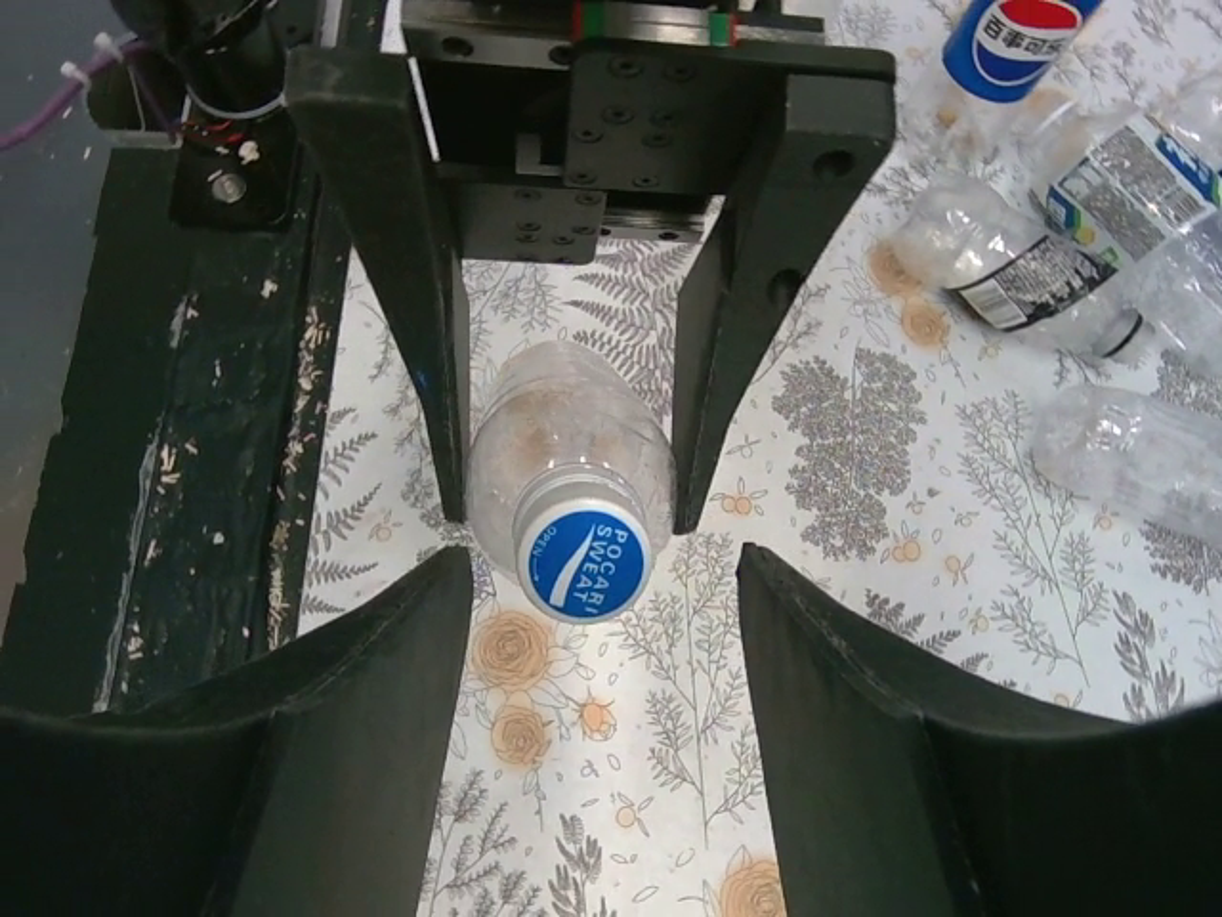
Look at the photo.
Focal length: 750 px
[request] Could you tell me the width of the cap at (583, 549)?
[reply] 2.8 centimeters
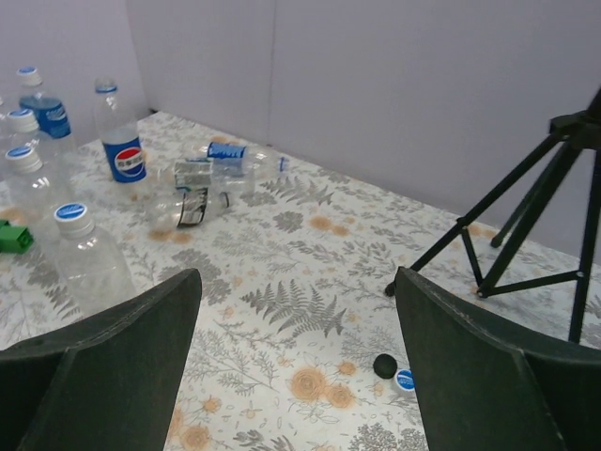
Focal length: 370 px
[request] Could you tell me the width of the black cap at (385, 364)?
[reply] 2.9 centimeters
